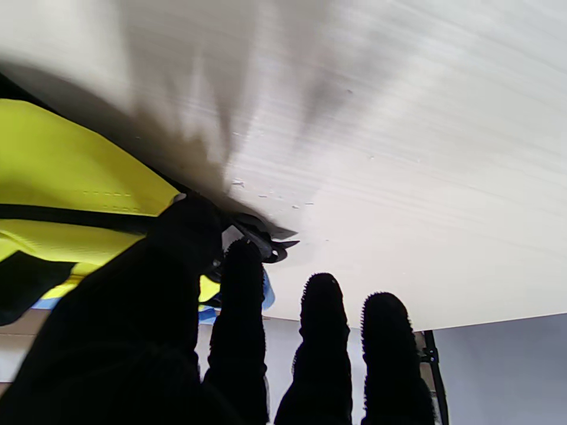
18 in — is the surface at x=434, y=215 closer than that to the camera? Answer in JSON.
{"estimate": true}

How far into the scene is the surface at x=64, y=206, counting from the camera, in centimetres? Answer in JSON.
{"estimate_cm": 13.3}

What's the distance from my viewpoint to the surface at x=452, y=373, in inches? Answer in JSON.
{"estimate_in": 36.6}

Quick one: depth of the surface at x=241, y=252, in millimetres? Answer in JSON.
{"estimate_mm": 131}

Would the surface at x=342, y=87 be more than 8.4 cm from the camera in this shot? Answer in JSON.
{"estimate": true}

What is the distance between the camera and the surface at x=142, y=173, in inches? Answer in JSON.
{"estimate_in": 6.1}

